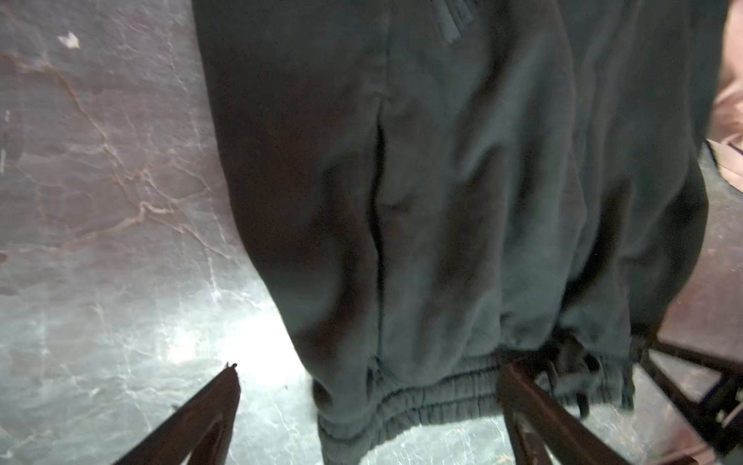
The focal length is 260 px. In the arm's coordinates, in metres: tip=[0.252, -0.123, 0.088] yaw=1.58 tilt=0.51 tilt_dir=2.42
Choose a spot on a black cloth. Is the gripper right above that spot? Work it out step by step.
Black cloth: pixel (457, 149)
Spot straight below the gripper: (331, 319)
Gap right in the picture ≈ 0.074 m
Gap up in the picture ≈ 0.088 m
Picture right, in the arm's axes = (cos(yaw), sin(yaw)) = (cos(1.58), sin(1.58)) = (-0.009, 1.000)
Picture up, in the arm's axes = (-sin(yaw), cos(yaw)) = (-1.000, -0.009)
Move = gap right × picture right + gap up × picture up = 0.074 × (-0.009, 1.000) + 0.088 × (-1.000, -0.009) = (-0.089, 0.073) m
Goal = tip + move = (0.252, -0.123) + (-0.089, 0.073) = (0.163, -0.050) m
Length of the move = √((-0.089)² + 0.073²) = 0.115 m
Lined up (within 0.02 m)? 0.115 ≥ 0.02, so no
